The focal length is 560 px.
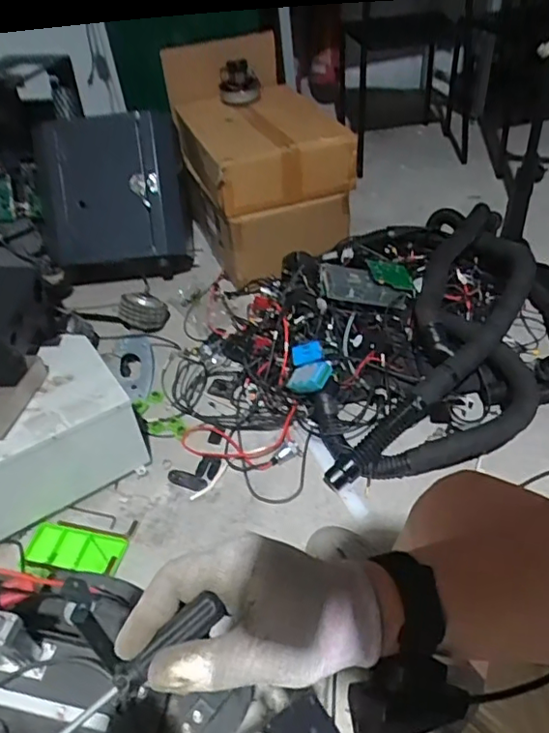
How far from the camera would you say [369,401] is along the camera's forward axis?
1.231 metres

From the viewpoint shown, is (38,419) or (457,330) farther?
(457,330)

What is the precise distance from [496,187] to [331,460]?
4.190ft

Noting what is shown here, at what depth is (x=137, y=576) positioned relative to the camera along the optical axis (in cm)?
100.0

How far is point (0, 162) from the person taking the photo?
1.701 meters

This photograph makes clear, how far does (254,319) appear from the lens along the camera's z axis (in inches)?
58.30

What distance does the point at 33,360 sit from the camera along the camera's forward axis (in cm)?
112.7

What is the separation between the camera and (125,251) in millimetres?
1537

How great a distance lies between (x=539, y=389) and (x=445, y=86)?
1.427m

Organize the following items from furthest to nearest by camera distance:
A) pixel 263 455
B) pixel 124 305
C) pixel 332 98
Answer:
pixel 332 98, pixel 124 305, pixel 263 455

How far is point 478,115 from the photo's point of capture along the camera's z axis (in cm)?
216.6

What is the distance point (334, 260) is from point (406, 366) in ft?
1.179

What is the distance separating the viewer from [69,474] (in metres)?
1.082

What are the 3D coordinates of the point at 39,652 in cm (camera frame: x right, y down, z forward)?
(-31.6, 38.4, 75.7)

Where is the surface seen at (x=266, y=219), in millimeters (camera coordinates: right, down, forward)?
(-21, -379, 1448)

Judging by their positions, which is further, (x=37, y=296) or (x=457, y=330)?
(x=457, y=330)

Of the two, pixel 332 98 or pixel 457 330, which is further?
pixel 332 98

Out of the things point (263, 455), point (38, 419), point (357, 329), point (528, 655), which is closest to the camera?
point (528, 655)

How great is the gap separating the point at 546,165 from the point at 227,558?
2033mm

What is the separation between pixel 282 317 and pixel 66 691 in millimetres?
893

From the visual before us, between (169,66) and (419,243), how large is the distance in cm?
88.6

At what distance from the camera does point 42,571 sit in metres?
1.018

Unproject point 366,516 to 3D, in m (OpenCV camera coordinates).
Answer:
(0.173, 0.282, 1.056)
